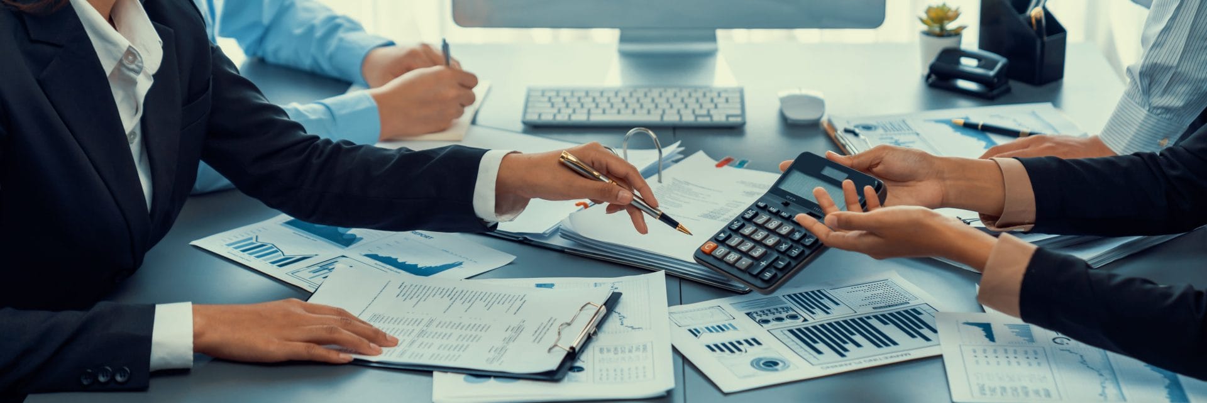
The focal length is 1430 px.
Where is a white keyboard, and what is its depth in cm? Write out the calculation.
Position in the image: (636, 106)
Endpoints: (525, 106), (745, 106)
Size in the image = 745 − 525 = 220 px
Physical size ≈ 27.2 cm
Distance from the camera = focal length × physical size / size in the image = 1430 × 27.2 / 220 = 176.8 cm
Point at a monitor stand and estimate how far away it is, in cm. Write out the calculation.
Position in the image: (669, 59)
Endpoints: (613, 59), (728, 64)
Size in the image = √((728 − 613)² + (64 − 59)²) = 115 px
Physical size ≈ 15.9 cm
Distance from the camera = focal length × physical size / size in the image = 1430 × 15.9 / 115 = 197.7 cm
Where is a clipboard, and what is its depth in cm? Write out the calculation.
Position in the image: (548, 374)
Endpoints: (352, 362), (618, 302)
Size in the image = √((618 − 352)² + (362 − 302)²) = 273 px
Physical size ≈ 23.3 cm
Distance from the camera = focal length × physical size / size in the image = 1430 × 23.3 / 273 = 122.0 cm
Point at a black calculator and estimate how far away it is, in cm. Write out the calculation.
Position in the image: (776, 227)
Endpoints: (721, 273), (851, 169)
Size in the image = √((851 − 721)² + (273 − 169)²) = 166 px
Physical size ≈ 15.6 cm
Distance from the camera = focal length × physical size / size in the image = 1430 × 15.6 / 166 = 134.4 cm
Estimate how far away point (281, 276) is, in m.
1.36
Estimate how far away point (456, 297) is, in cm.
130.6
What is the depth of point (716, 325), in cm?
126.5
